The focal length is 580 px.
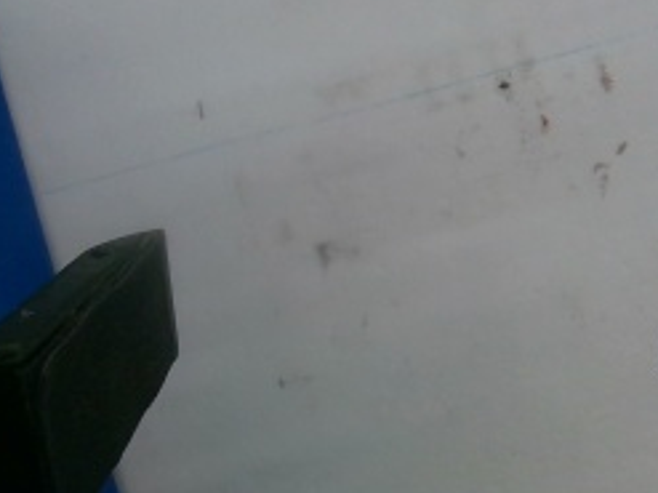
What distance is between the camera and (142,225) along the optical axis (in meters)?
0.180

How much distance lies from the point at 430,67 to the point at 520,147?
0.038m

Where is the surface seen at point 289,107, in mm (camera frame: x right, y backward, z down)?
(-12, -176, -43)

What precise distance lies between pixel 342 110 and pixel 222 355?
0.276 ft

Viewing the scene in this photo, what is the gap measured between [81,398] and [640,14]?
18.6 cm

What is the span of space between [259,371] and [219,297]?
2.6cm

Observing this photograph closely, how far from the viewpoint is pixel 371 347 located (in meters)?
0.181

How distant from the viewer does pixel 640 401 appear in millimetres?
180

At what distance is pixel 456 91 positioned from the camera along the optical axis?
175mm

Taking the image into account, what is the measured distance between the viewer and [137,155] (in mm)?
179

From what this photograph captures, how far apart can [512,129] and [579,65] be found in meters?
0.029

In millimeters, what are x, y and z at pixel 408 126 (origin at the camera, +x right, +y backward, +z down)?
(25, -176, -37)

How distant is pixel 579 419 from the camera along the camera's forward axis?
181 mm

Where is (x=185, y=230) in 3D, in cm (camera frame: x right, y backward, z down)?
(-4.4, -18.0, -0.5)

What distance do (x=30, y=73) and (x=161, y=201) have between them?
56 mm

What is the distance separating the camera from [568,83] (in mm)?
174

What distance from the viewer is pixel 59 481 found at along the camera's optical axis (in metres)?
0.066

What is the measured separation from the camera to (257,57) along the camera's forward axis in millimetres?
176
